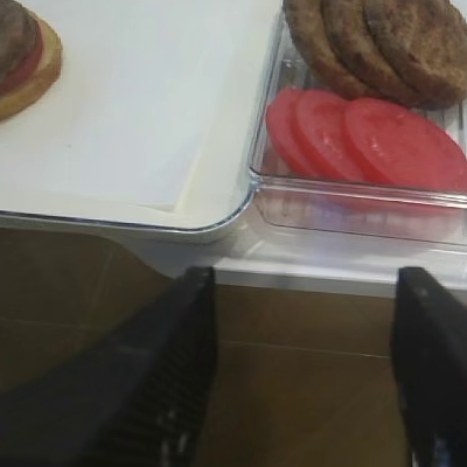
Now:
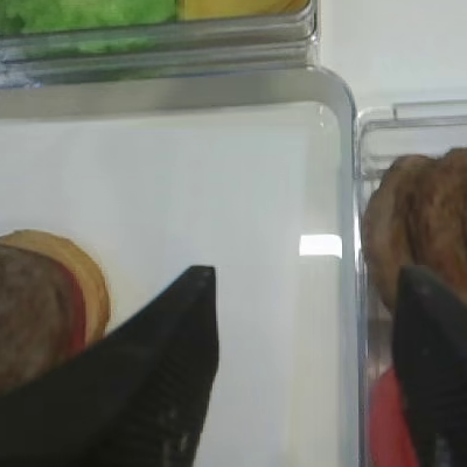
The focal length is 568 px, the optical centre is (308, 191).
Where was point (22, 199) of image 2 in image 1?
hidden
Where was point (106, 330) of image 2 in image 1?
[52, 86]
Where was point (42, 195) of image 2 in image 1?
[23, 1]
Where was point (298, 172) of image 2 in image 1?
[242, 14]
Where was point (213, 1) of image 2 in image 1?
out of view
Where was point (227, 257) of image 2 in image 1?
[171, 54]
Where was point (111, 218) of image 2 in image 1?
[78, 21]
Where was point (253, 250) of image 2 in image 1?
[195, 53]
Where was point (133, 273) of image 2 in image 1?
[87, 55]
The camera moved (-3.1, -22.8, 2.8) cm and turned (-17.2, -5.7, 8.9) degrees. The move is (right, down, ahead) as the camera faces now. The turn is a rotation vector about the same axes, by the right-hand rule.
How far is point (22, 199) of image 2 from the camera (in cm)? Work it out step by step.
Match in image 1: hidden, so can't triangulate
Depth by eye ≈ 35.1 cm
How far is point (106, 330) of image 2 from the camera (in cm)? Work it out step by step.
Match in image 1: (52, 86)
Lens distortion: small
Corrected for the turn = (52, 86) rotated by (17.2, 5.7, -8.9) degrees = (70, -56)
Shift in y = -56 − 330 = -386 px
Pixels from centre = -56 − 191 = -247 px
Depth = (focal length × move down − pixels from centre × move ahead) / shift = (568 × (-22.8) − (-247) × 2.8) / (-386) = (-12950.4 − (-691.6)) / (-386) = -12258.8 / (-386) = 31.8 cm
